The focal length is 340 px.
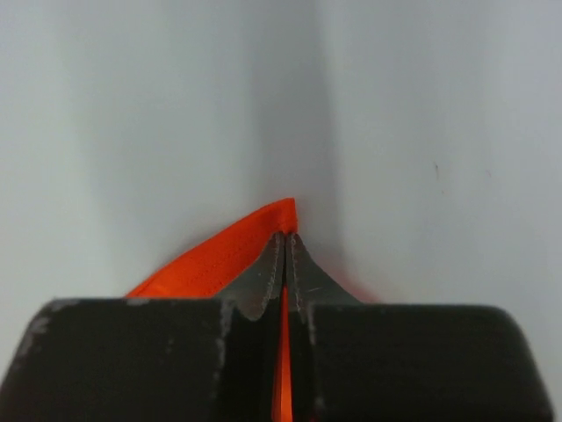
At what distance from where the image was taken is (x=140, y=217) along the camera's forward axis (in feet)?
0.615

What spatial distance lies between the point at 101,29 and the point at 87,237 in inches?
4.39

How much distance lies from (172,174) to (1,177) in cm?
10.6

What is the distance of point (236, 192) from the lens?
0.178m

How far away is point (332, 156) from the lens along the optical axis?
170 mm

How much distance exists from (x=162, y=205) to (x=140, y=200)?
0.043ft

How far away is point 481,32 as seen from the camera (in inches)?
6.02

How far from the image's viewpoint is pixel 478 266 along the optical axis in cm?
16.9

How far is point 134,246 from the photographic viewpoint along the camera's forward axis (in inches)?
7.48

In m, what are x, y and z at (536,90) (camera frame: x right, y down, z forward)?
(0.114, -0.053, 0.154)

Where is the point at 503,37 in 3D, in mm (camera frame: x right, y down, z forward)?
(98, -76, 152)

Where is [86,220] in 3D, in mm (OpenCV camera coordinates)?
(-112, 7, 192)

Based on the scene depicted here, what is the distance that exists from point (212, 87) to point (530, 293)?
189 millimetres

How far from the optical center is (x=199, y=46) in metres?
0.169

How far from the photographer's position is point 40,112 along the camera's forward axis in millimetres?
186

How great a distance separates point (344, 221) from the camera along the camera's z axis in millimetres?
174

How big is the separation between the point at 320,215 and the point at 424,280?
0.062 meters

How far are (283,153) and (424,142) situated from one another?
0.068 metres
